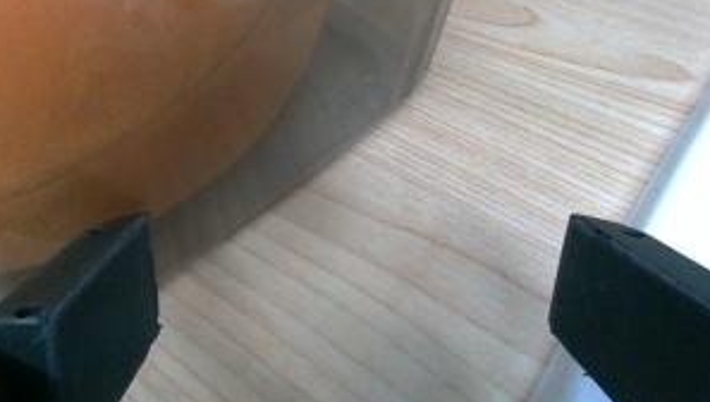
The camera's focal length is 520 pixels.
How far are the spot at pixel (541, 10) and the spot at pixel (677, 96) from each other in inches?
2.1
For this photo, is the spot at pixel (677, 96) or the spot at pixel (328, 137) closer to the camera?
spot at pixel (328, 137)
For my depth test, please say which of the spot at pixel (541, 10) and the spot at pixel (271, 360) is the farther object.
spot at pixel (541, 10)
